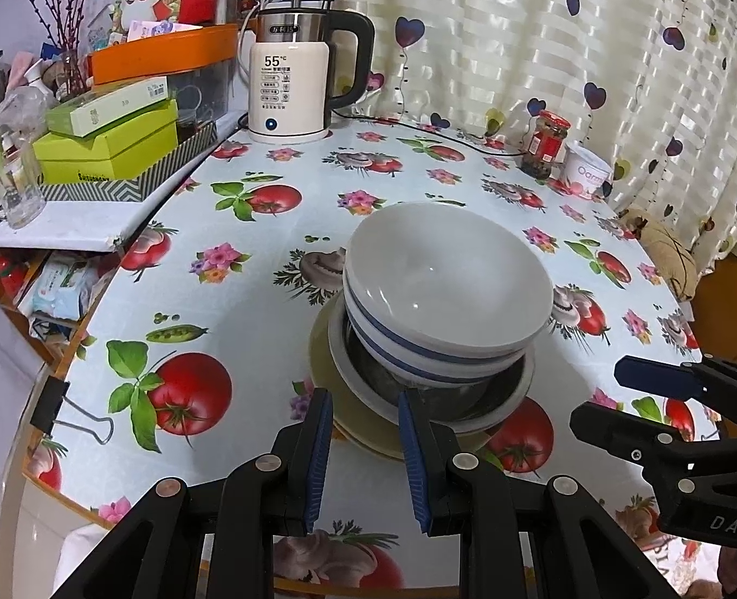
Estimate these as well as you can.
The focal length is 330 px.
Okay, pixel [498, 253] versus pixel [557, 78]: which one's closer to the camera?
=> pixel [498, 253]
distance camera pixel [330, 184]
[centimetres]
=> 41.3
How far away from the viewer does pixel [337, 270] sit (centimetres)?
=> 30.7
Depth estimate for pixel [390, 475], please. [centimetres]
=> 19.1
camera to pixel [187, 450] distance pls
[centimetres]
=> 17.9
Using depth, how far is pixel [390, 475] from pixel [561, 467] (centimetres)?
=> 13.6
